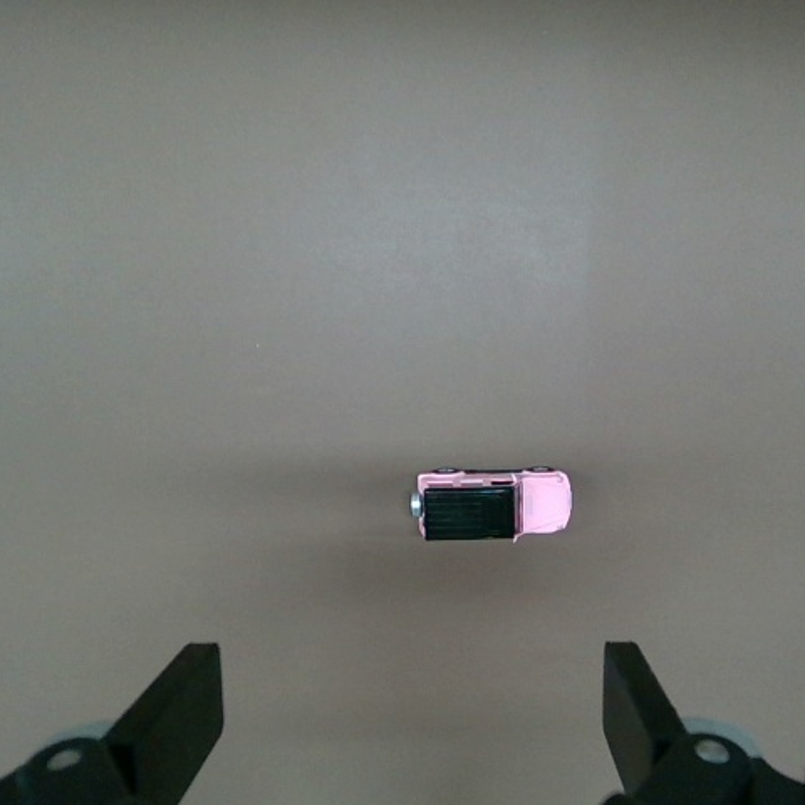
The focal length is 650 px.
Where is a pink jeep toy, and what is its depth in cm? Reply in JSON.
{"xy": [458, 503], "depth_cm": 50.5}
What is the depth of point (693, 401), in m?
0.547
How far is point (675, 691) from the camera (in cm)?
57.5
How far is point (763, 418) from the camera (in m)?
0.550
